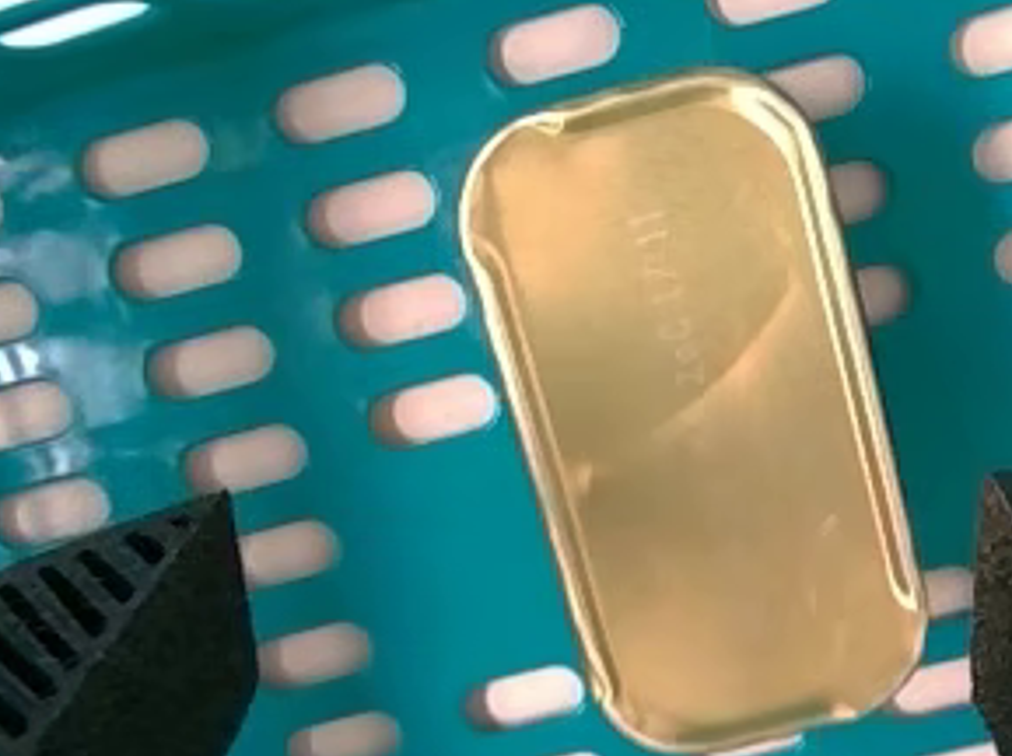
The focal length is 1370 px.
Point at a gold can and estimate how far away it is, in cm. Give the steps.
Position in the image: (653, 243)
Endpoints: (613, 91), (782, 734)
Span in pixels = √((782 − 613)² + (734 − 91)²) = 665 px
Physical span ≈ 9.4 cm
Depth = focal length × physical span / span in pixels = 1370 × 9.4 / 665 = 19.4 cm
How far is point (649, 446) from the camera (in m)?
0.192
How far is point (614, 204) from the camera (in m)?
0.184
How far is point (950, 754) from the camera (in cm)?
25.8
